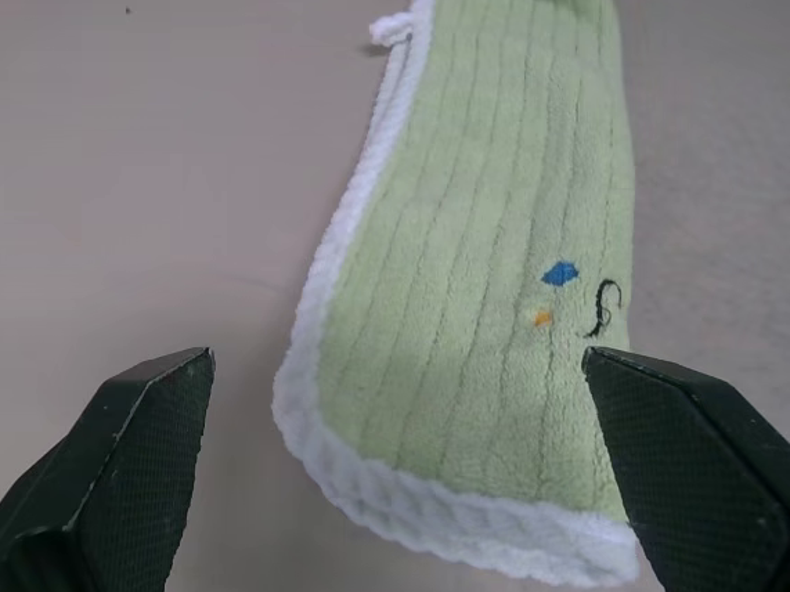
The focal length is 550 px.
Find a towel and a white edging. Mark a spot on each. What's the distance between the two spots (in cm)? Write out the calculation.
Towel: pixel (435, 410), depth ≈ 15.1 cm
White edging: pixel (548, 542), depth ≈ 13.4 cm
Offset in the image plane ≈ 4.0 cm
Depth offset = 15.1 - 13.4 = 1.7 cm
Straight-line distance = sqrt(offset in the image plane^2 + depth offset^2) = sqrt(4.0^2 + 1.7^2) = 4.3 cm
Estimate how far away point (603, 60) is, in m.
0.24
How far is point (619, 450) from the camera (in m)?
0.09
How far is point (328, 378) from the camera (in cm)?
16.0
